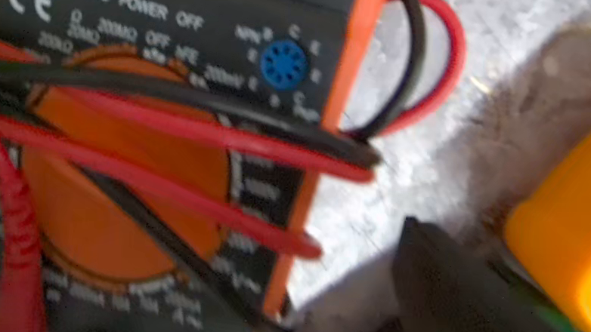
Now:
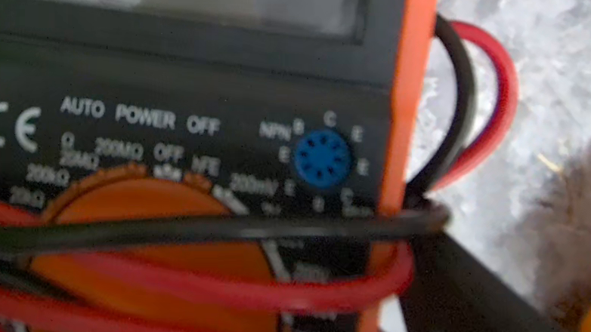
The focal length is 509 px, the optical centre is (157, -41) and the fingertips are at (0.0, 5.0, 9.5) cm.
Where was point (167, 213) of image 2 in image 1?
[151, 75]
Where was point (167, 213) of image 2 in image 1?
[151, 75]
